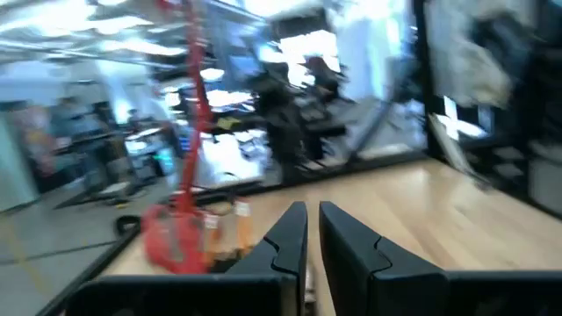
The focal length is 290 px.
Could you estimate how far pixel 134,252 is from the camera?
1.9 ft
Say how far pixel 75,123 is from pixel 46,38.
3.9 ft
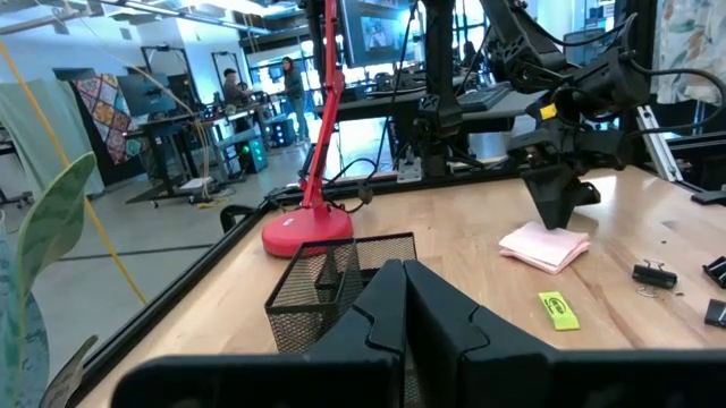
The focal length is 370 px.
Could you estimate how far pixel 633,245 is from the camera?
1.4 ft
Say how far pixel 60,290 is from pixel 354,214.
9.5 ft
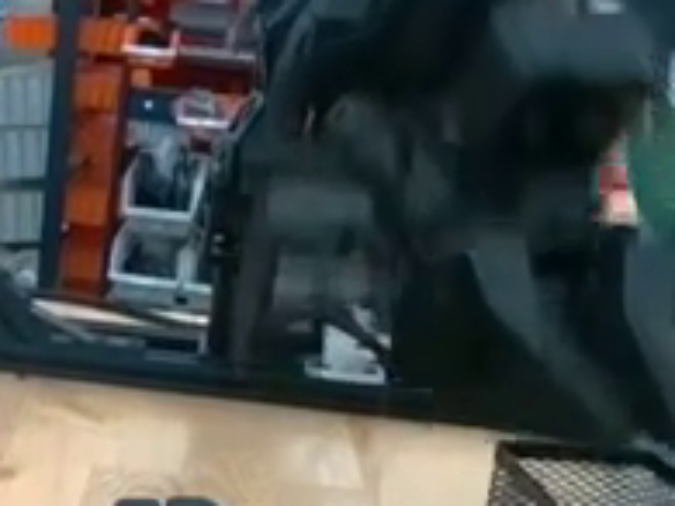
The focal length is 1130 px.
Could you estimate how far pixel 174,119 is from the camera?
7.8 ft
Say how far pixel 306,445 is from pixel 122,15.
6.0 ft
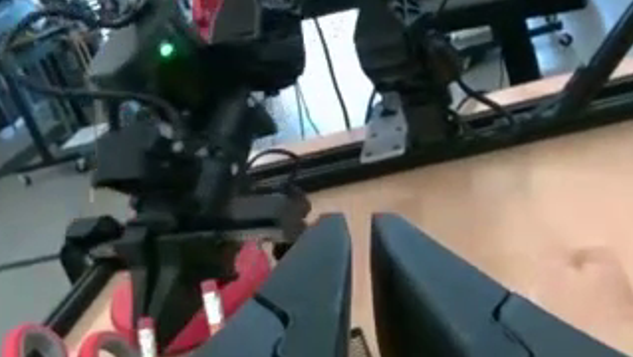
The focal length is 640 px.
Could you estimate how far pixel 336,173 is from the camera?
2.4 ft
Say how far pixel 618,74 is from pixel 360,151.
1.0 ft
